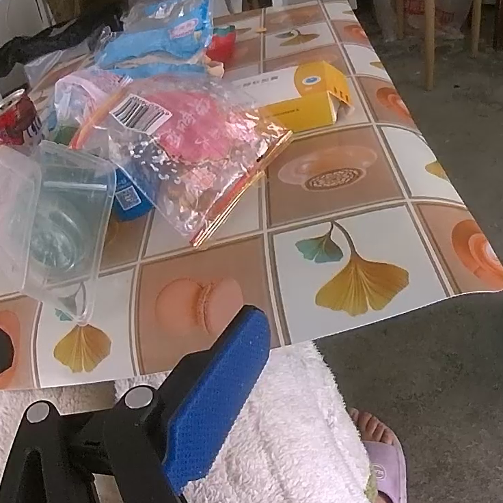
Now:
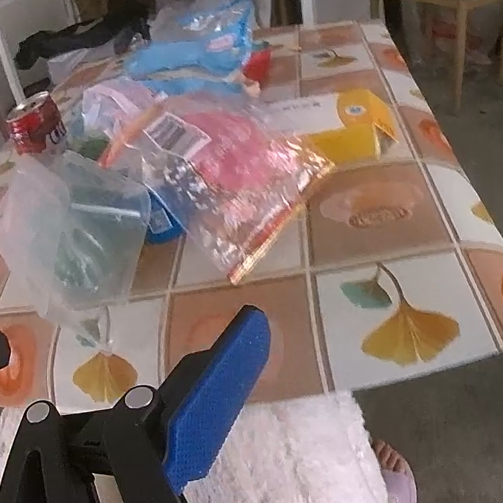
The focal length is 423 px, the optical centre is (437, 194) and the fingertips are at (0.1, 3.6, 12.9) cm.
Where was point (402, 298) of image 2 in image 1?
[354, 251]
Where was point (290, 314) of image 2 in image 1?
[248, 273]
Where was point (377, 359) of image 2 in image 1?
[330, 310]
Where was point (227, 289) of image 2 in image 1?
[191, 254]
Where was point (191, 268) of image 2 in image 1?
[158, 239]
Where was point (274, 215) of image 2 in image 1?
[233, 183]
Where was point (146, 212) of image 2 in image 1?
[112, 184]
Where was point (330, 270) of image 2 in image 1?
[286, 230]
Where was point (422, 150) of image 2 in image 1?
[378, 115]
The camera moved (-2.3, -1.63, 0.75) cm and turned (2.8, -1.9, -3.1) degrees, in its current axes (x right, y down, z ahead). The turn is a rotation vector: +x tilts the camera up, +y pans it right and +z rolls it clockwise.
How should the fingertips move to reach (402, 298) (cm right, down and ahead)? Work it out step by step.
Same point in image 1: (354, 251)
Lens distortion: small
Corrected for the turn = (354, 251) rotated by (-2.8, 1.9, 3.1) degrees = (364, 268)
Disparity in x = 364 − 402 = -38 px
Pixels from centre = 364 − 437 = -73 px
Depth = (focal length × move right − pixels from centre × move ahead) / disparity = (423 × (-2.3) − (-73) × 0.75) / (-38) = (-972.9 − (-54.75)) / (-38) = -918.15 / (-38) = 24.2 cm
Right of the camera ≈ -2.0 cm
Down from the camera ≈ 6.2 cm
Offset = (right, down, depth) − fingertips = (-2.0, 6.2, 24.2) − (0.1, 3.6, 12.9) = (-2.1, 2.6, 11.3) cm
Would the fingertips close on that exact spot? no
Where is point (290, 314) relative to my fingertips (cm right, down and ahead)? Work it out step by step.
Same point in image 1: (248, 273)
Lens distortion: too large to triangulate
Depth ≈ 22.3 cm
Right of the camera ≈ -8.3 cm
Down from the camera ≈ 6.9 cm
Offset = (right, down, depth) − fingertips = (-8.3, 6.9, 22.3) − (0.1, 3.6, 12.9) = (-8.4, 3.3, 9.4) cm
Would the fingertips close on that exact spot? no
